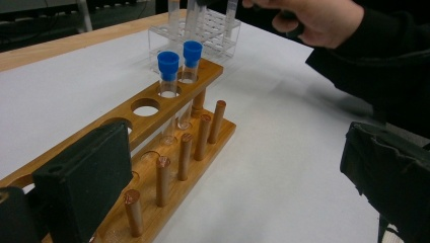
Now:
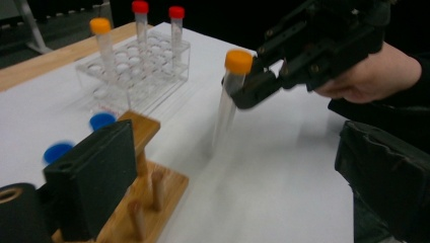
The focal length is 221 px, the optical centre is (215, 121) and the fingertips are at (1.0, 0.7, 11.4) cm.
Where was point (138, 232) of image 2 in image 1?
[197, 153]
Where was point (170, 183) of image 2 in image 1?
[222, 126]
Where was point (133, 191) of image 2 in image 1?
[191, 127]
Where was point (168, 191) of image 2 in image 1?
[220, 131]
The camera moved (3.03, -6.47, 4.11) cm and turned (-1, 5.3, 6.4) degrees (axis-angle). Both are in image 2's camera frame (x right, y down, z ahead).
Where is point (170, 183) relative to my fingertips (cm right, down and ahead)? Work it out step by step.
In image 1: (222, 126)
Lens distortion: small
Without the rotation = (222, 126) rotated by (1, -5.3, -6.4) degrees = (202, 122)
Shift in y = 122 - 183 = -61 px
Pixels from centre = 122 - 121 = 1 px
Depth = (focal length · move down - pixels from centre · move ahead) / shift = (221 · (-6.47) - 1 · 4.11) / (-61) = (-1429.87 - 4.11) / (-61) = -1433.98 / (-61) = 23.5 cm
Right of the camera = (x - centre x) · depth / focal length = (170 - 215) · 23.5 / 221 = -4.8 cm
Down from the camera = (y - centre y) · depth / focal length = (183 - 121) · 23.5 / 221 = 6.6 cm
From the fingertips = (right, down, depth) - fingertips = (-4.8, 6.6, 23.5) - (1.0, 0.7, 11.4) = (-5.8, 5.9, 12.1) cm
If I closed now, would that point be between the fingertips? no
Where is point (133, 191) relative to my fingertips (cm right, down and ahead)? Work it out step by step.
In image 1: (191, 127)
Lens distortion: small
Without the rotation = (191, 127) rotated by (1, -5.3, -6.4) degrees = (171, 127)
Shift in y = 127 - 191 = -64 px
Pixels from centre = 127 - 121 = 6 px
Depth = (focal length · move down - pixels from centre · move ahead) / shift = (221 · (-6.47) - 6 · 4.11) / (-64) = (-1429.87 - 24.66) / (-64) = -1454.53 / (-64) = 22.7 cm
Right of the camera = (x - centre x) · depth / focal length = (133 - 215) · 22.7 / 221 = -8.4 cm
Down from the camera = (y - centre y) · depth / focal length = (191 - 121) · 22.7 / 221 = 7.2 cm
From the fingertips = (right, down, depth) - fingertips = (-8.4, 7.2, 22.7) - (1.0, 0.7, 11.4) = (-9.4, 6.5, 11.3) cm
If I closed now, would that point be between the fingertips? no
